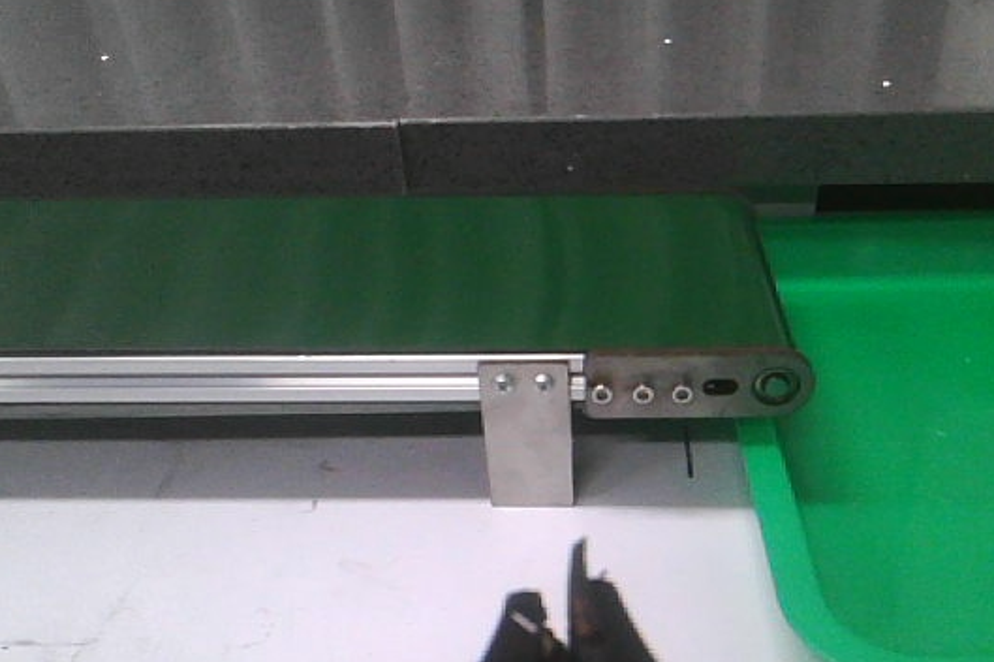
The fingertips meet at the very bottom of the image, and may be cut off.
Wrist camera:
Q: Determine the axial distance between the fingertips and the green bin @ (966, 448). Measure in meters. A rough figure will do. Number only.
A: 0.26
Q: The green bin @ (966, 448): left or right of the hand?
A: right
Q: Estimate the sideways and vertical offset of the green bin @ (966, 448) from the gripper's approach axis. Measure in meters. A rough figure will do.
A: 0.17 to the right, 0.08 down
